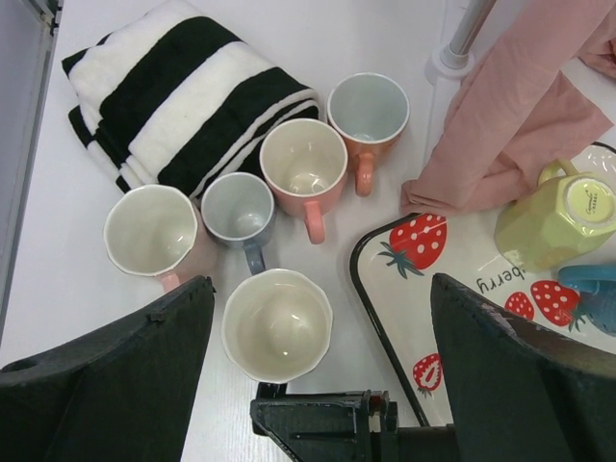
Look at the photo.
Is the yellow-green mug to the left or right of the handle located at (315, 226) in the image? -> right
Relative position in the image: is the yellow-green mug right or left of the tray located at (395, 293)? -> right
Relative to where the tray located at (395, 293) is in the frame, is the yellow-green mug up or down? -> up
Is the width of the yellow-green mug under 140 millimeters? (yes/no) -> yes
